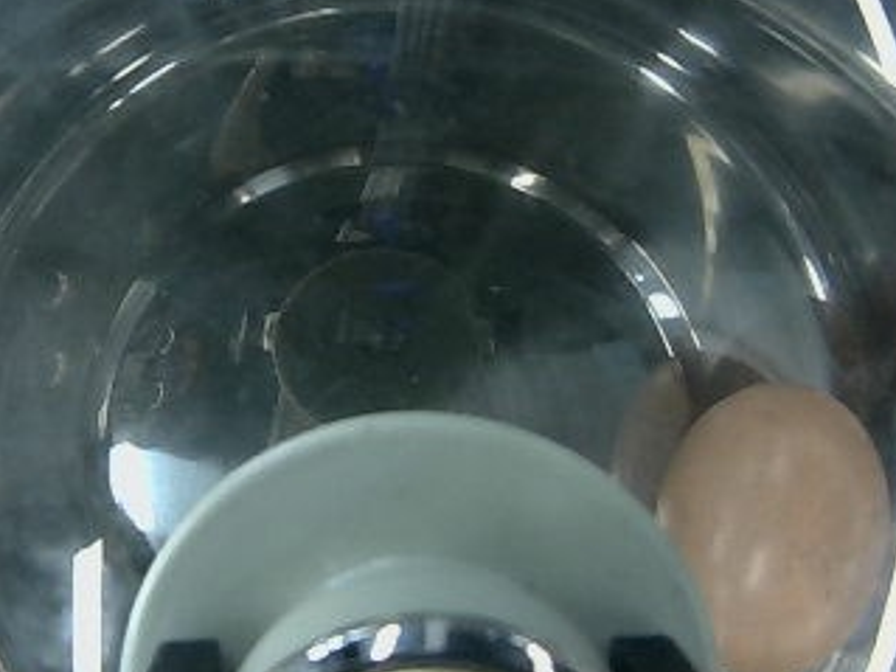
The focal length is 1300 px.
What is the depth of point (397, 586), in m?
0.14
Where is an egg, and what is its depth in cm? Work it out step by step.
Position in the image: (773, 496)
Edges: (729, 397), (837, 645)
Span in pixels = √((837 − 729)² + (645 − 397)²) = 270 px
True span ≈ 4.7 cm
Distance = focal length × true span / span in pixels = 1300 × 4.7 / 270 = 22.6 cm
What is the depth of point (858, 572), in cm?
23.2
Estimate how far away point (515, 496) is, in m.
0.15
